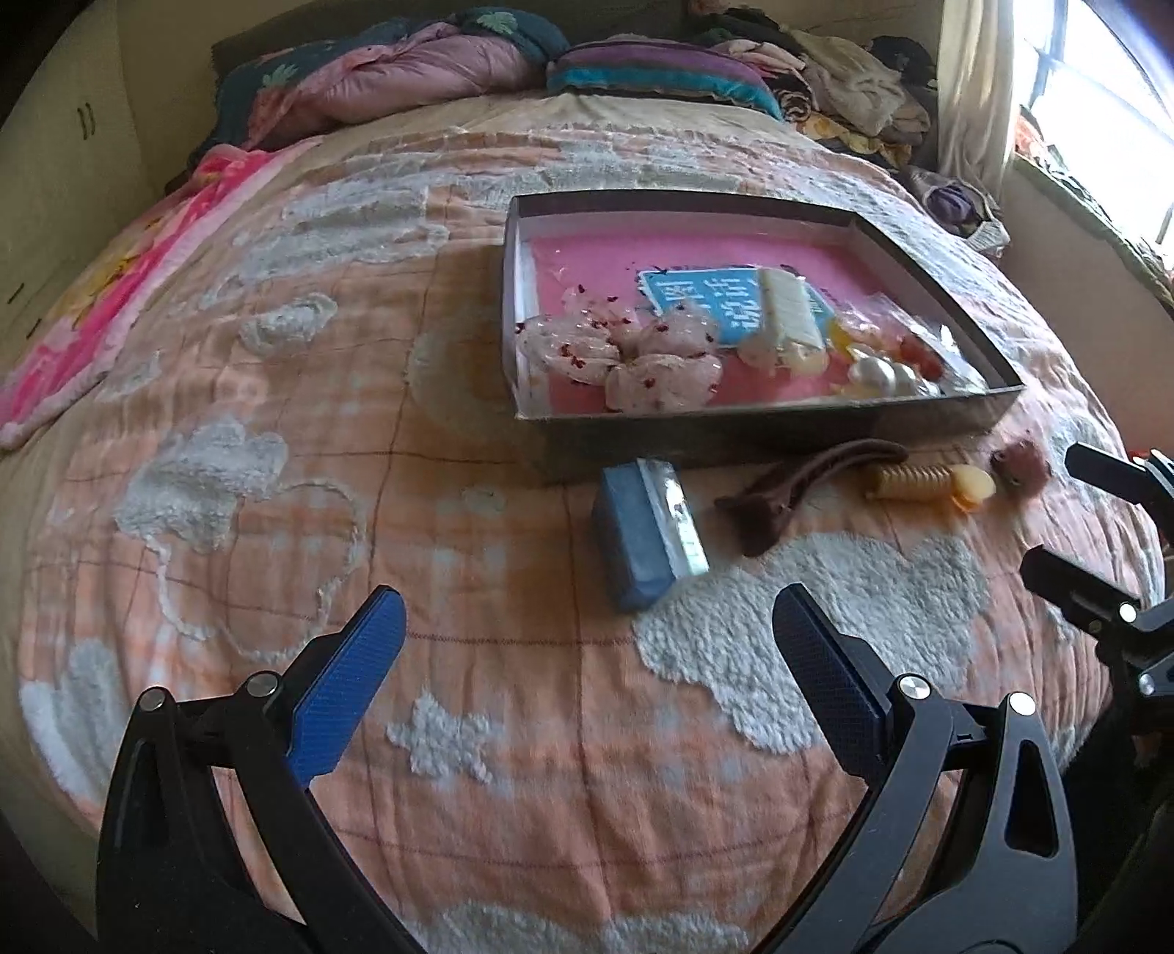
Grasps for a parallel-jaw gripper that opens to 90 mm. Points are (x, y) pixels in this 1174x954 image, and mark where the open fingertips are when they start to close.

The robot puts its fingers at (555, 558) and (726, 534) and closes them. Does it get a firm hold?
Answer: Yes

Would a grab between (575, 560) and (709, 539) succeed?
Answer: Yes

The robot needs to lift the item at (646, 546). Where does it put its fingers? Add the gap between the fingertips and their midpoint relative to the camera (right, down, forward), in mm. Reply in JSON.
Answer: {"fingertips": [[574, 561], [706, 533]], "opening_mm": 49, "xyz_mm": [20, 28, 158]}

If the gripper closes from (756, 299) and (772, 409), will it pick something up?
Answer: Yes

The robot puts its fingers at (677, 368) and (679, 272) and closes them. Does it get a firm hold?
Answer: No

